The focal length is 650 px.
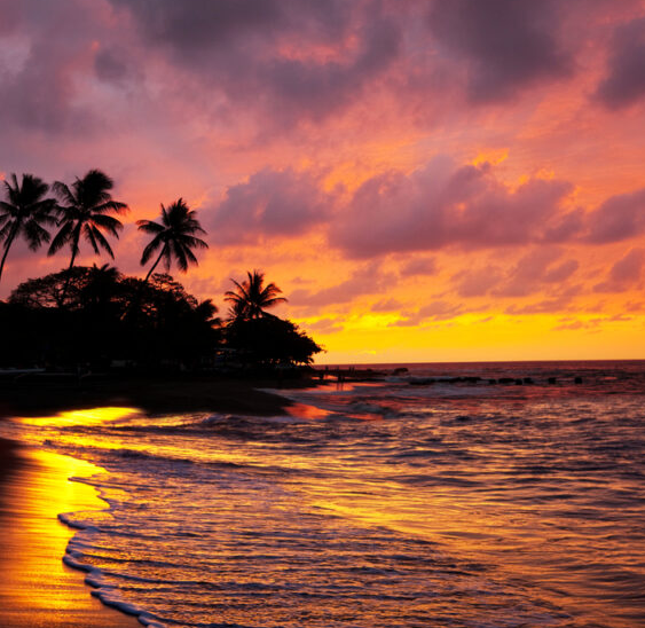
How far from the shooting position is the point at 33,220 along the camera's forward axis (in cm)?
4641

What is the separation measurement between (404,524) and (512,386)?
221 feet

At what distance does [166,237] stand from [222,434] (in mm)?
37688

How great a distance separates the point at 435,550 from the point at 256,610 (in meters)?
2.75

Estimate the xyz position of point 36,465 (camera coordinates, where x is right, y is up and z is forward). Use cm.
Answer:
(-482, -256, 1066)

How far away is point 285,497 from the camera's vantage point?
925 cm

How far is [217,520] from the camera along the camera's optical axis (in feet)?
23.8

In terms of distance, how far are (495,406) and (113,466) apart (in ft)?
101

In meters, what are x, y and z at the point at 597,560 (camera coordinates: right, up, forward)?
(2.70, -2.43, 6.51)

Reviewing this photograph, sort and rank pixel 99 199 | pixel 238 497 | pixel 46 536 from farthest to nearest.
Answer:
1. pixel 99 199
2. pixel 238 497
3. pixel 46 536

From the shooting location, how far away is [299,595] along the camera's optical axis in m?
4.82

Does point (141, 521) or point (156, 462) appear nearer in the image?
point (141, 521)

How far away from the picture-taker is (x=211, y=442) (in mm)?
17602

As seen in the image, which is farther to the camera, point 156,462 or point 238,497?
point 156,462

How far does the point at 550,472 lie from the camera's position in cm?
1295

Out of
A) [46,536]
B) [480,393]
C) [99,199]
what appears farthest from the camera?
[480,393]

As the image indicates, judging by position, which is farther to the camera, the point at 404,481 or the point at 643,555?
the point at 404,481

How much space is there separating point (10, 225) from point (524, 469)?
4302cm

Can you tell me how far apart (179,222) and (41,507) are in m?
49.6

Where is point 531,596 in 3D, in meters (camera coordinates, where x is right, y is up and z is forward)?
(1.67, -2.27, 5.29)

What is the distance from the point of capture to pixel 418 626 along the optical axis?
4.36 meters

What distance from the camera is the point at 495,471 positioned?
13080mm

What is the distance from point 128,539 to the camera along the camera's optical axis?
6140mm
